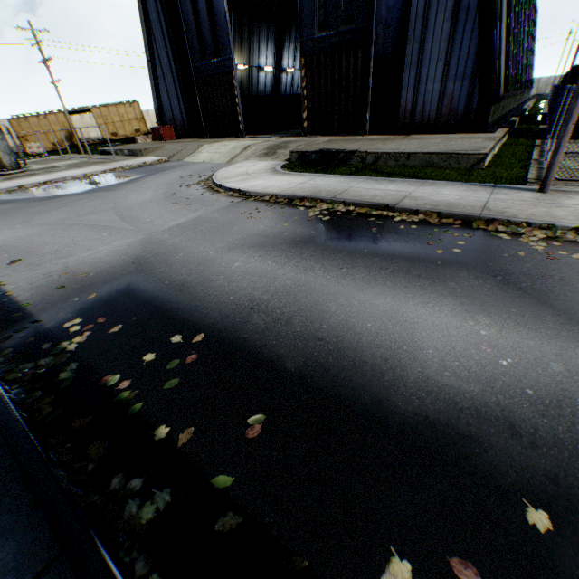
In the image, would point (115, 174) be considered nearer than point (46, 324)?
No

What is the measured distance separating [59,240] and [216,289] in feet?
18.6

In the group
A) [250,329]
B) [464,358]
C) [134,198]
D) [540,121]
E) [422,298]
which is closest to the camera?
[464,358]

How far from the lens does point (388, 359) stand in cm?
326

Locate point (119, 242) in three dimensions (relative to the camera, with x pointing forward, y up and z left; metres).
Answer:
(7.06, 1.14, 4.14)

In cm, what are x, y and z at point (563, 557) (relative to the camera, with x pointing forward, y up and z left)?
(179, -166, -169)

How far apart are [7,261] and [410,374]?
340 inches

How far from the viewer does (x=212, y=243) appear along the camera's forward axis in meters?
6.57

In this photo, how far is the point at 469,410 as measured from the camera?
2.67m

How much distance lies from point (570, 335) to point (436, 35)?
16.7m

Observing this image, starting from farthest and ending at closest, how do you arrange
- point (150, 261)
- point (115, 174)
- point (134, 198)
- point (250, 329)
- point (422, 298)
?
point (115, 174)
point (134, 198)
point (150, 261)
point (422, 298)
point (250, 329)

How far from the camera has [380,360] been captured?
326 centimetres

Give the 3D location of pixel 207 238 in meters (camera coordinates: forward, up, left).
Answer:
(6.88, 1.21, 1.95)

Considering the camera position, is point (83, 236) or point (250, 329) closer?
point (250, 329)

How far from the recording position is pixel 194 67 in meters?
22.6

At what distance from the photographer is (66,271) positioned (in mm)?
5875

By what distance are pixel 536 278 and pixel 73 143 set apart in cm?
4314

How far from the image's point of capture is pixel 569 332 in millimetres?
3406

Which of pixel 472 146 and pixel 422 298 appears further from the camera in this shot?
pixel 472 146

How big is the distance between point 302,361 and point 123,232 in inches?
264

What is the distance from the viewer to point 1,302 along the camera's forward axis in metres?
5.01

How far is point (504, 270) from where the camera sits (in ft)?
15.3

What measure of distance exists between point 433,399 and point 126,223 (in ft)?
29.0
